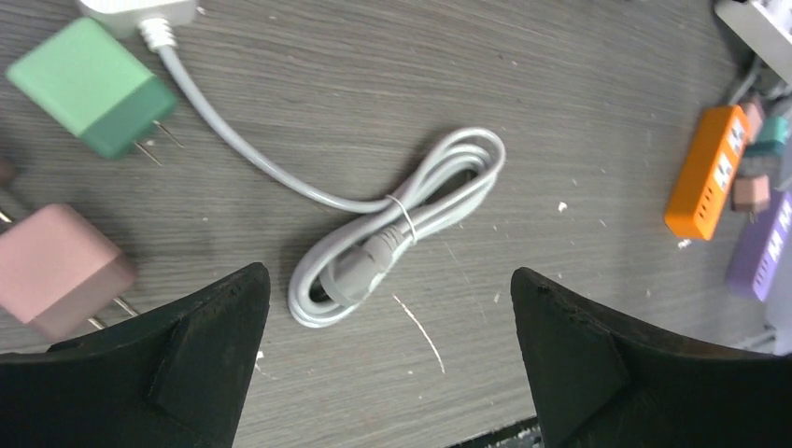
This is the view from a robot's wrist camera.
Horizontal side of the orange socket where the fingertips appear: left
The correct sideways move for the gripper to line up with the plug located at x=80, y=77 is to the left.
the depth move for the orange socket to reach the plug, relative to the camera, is closer
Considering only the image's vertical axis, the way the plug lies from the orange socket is up.
